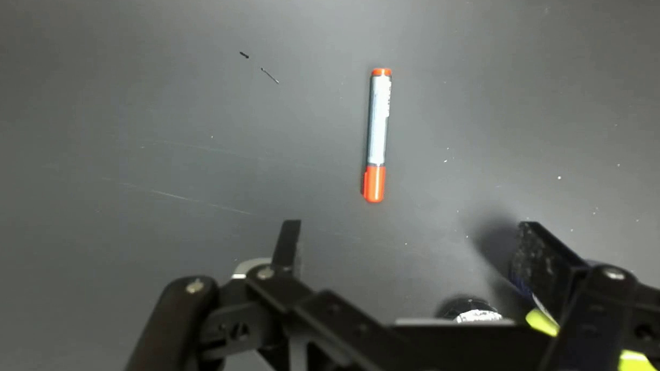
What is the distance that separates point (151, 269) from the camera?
43.5cm

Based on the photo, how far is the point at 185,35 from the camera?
389mm

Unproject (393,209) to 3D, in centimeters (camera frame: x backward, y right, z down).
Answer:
(-42.2, 6.8, 2.6)

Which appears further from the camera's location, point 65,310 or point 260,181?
point 65,310

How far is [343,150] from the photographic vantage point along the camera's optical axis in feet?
1.34

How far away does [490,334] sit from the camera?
92 millimetres

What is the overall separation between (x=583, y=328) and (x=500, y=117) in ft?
1.16

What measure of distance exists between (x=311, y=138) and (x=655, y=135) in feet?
1.17

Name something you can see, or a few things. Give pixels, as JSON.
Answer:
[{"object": "mug", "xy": [542, 322]}]

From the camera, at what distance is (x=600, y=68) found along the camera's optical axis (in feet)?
1.29

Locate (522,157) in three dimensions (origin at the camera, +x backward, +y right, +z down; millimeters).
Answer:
(-410, 201, -30)

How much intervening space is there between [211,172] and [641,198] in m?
0.46

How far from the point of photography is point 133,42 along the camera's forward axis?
39.0 cm

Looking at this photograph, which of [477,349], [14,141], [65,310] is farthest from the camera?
[65,310]

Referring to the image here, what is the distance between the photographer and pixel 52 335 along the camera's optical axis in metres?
0.45

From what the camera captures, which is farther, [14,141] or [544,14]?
[14,141]

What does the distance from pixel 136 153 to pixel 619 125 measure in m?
0.50

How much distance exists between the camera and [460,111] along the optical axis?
402 millimetres
